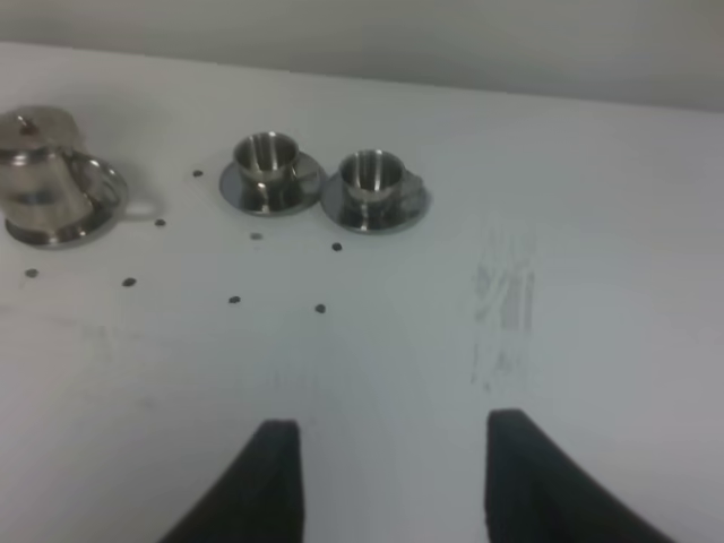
greater camera distance (the point at [625, 129], the point at [673, 311]): point at [625, 129]
the teapot at [40, 174] distance from lens (centimeters): 52.7
est. distance the point at [550, 69] to the teapot at [40, 174] (centimeters): 53.0
the point at [309, 129] to the point at [517, 270] straight line (centimeters): 27.2
dist the point at [154, 304] to the point at [399, 444] (centimeters): 22.1
viewer distance to the point at [309, 129] (centimeters): 69.7
estimated 3D distance, the point at [673, 311] to the point at [625, 129] (centimeters): 24.7
distance from camera to the point at [154, 304] (centimeters): 52.6
